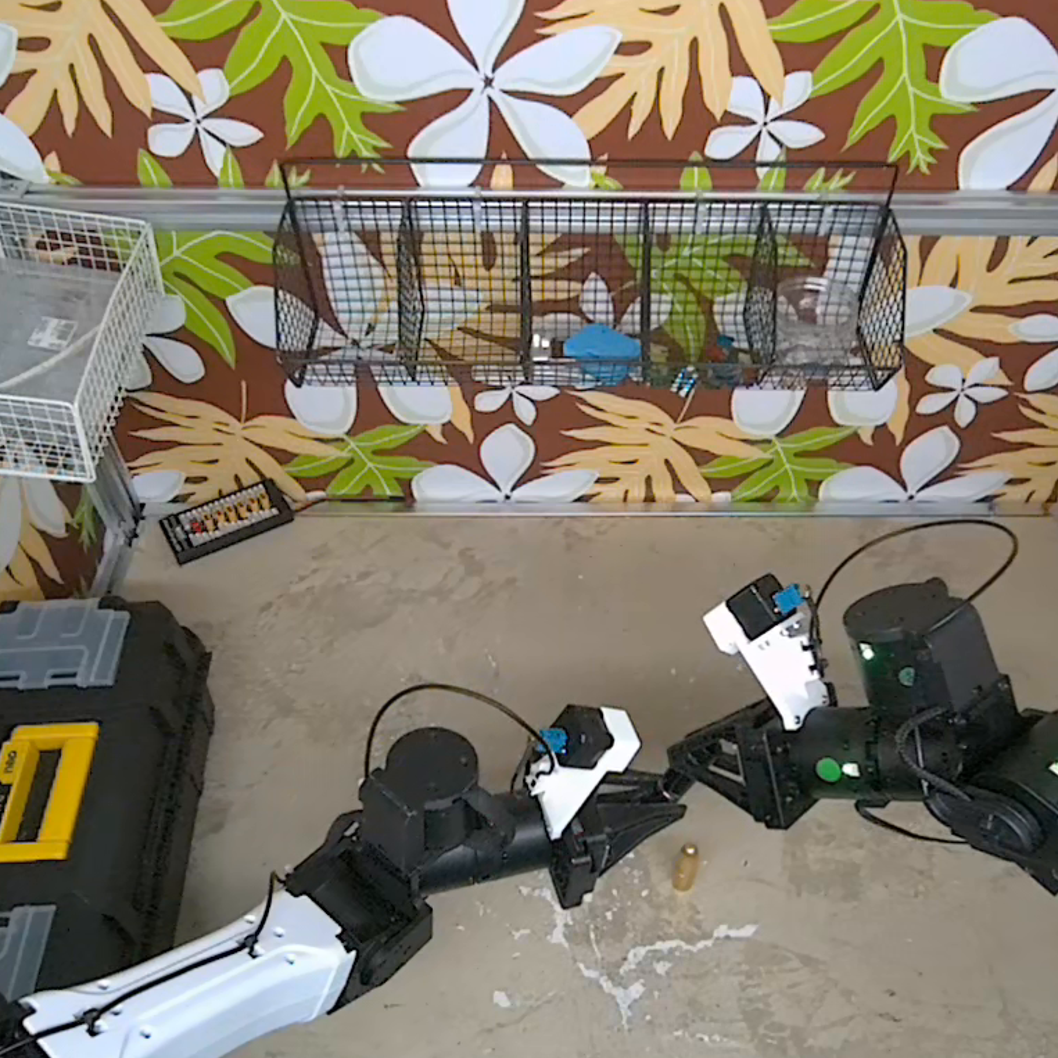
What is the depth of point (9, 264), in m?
0.951
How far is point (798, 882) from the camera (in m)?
0.933
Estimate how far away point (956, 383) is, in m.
1.134
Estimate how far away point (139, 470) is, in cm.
122.7
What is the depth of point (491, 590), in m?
1.162
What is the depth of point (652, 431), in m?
1.183
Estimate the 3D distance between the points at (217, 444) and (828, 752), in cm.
86.1
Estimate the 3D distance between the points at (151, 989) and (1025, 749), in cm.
45.5
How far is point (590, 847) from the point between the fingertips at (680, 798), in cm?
9.6
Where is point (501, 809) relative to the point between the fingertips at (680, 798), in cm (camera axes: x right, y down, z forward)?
-12.5, -0.2, -5.2
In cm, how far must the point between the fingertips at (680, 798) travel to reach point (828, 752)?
15.1
